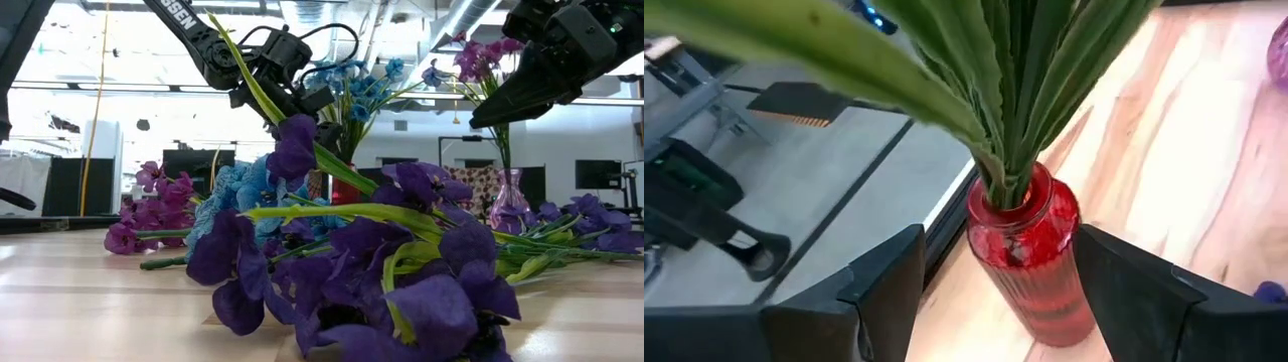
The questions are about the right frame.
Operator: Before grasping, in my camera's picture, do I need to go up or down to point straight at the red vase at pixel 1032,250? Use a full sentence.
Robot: To face the red vase at pixel 1032,250 head-on, the arm should shift in its camera frame down.
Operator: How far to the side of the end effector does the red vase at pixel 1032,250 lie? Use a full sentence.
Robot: To be in line with the red vase at pixel 1032,250, the fingertips should slide 0.6 inches to the right.
